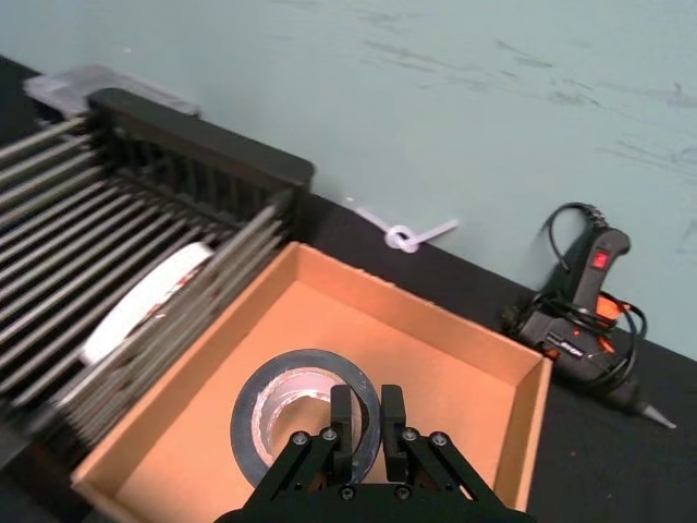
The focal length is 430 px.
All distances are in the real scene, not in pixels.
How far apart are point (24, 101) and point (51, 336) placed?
14.95 inches

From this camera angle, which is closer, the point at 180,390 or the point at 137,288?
the point at 137,288

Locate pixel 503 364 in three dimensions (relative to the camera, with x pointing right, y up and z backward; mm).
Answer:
(108, -68, -303)

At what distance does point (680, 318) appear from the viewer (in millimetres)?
332

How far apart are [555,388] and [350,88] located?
0.935ft

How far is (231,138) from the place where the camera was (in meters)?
0.333

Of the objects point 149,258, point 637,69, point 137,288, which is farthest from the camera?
point 149,258

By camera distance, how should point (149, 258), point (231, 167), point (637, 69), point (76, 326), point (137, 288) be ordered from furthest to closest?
1. point (149, 258)
2. point (231, 167)
3. point (76, 326)
4. point (637, 69)
5. point (137, 288)

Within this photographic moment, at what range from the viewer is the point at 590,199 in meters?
0.311

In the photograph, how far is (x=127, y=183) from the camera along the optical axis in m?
0.399

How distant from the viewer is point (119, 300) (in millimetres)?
311

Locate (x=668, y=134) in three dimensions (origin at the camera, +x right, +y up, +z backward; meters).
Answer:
(0.197, 0.083, -0.264)

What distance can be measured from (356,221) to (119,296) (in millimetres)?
217

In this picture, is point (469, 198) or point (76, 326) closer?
point (76, 326)

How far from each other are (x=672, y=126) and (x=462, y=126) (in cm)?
13.2

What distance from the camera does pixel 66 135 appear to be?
355 millimetres

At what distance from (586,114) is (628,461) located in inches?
9.06

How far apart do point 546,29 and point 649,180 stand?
0.121m

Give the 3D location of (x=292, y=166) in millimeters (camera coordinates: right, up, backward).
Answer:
(-44, 76, -319)

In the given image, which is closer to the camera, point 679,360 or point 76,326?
point 76,326

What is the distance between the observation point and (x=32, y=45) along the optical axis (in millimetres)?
550

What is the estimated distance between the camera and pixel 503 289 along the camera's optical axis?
1.244 feet

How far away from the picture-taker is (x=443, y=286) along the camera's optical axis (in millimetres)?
372
